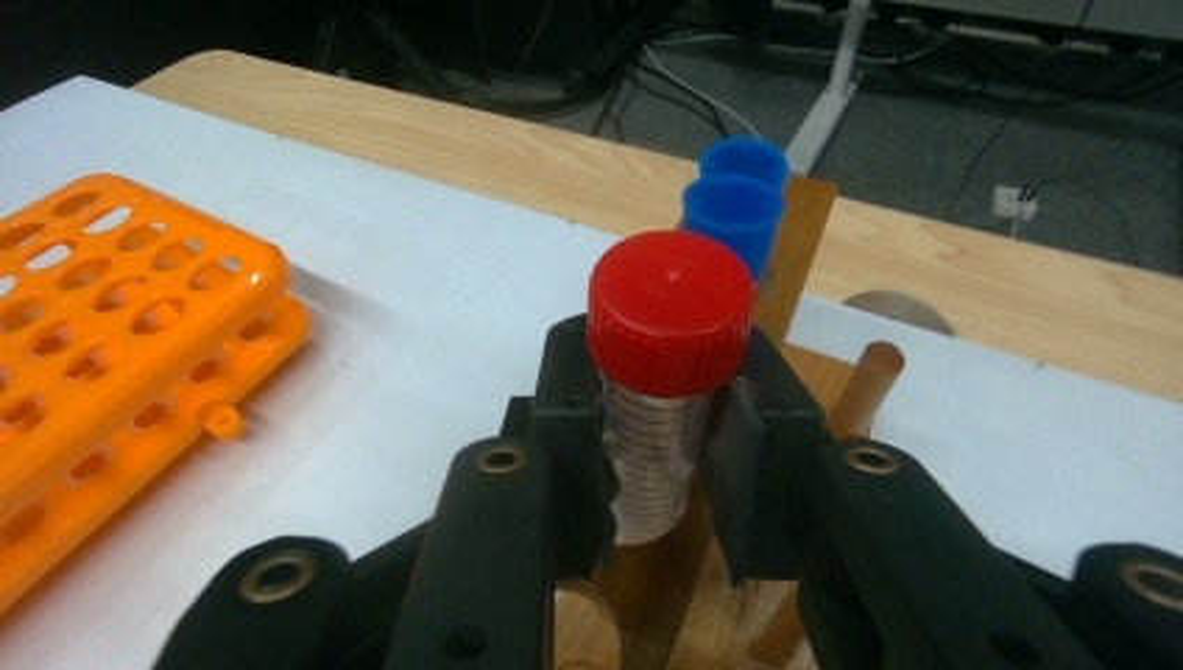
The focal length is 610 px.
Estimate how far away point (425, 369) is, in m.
0.241
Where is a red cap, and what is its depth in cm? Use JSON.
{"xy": [671, 300], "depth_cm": 7.5}
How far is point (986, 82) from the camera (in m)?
1.516
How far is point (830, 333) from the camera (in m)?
0.242
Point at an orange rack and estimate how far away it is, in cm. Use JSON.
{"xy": [154, 319], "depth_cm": 20.5}
